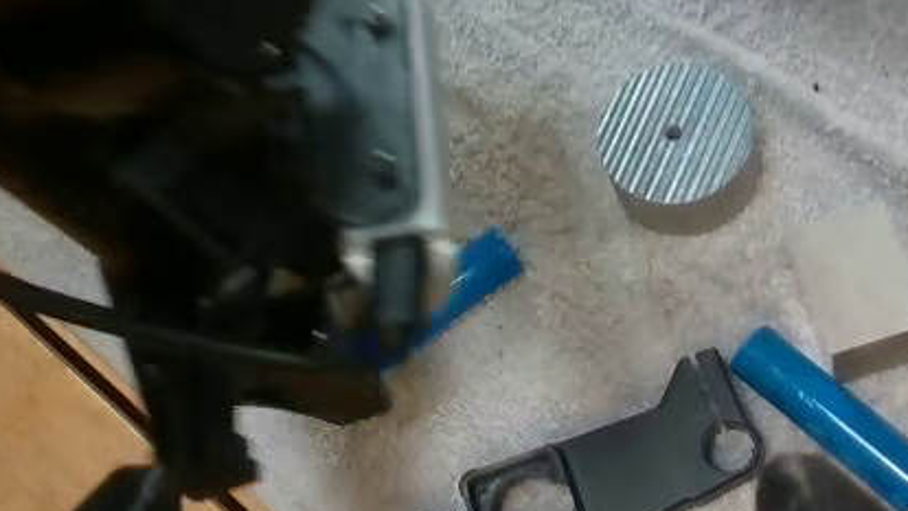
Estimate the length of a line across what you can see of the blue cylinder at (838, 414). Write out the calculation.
Actual span ≈ 1.7 cm
Endpoints: (816, 442), (854, 397)
Span in the image = √((854 - 816)² + (442 - 397)²) = 59 px
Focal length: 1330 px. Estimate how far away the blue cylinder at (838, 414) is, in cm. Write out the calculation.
Depth = focal length · actual span / span in the image = 1330 · 1.7 / 59 = 38.3 cm
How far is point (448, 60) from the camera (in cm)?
49.5
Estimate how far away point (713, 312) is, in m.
0.429
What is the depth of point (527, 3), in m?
0.493
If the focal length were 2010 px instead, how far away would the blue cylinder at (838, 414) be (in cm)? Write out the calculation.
Depth = focal length · actual span / span in the image = 2010 · 1.7 / 59 = 57.9 cm
